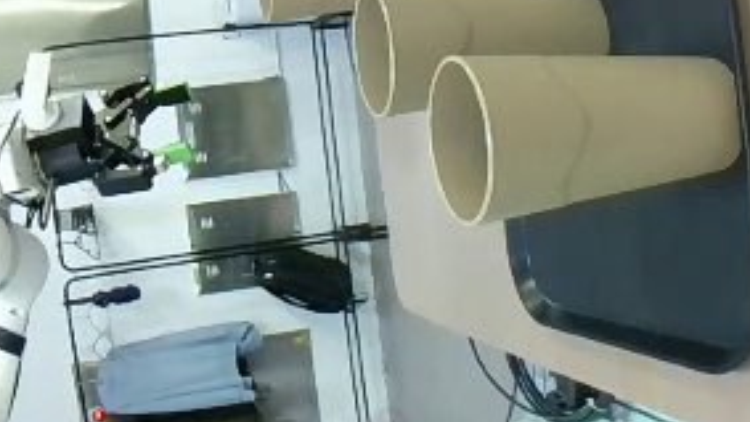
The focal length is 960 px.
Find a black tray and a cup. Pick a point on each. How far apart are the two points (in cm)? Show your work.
Black tray: at (650, 272), depth ≈ 62.4 cm
Cup: at (409, 30), depth ≈ 57.0 cm
Difference across the image ≈ 21.6 cm
Depth difference = 62.4 - 57.0 = 5.4 cm
Total distance = √(difference across the image² + depth difference²) = √(21.6² + 5.4²) = 22.3 cm
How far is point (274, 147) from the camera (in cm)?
437.5
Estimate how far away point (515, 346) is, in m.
0.86
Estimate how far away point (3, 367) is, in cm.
96.9
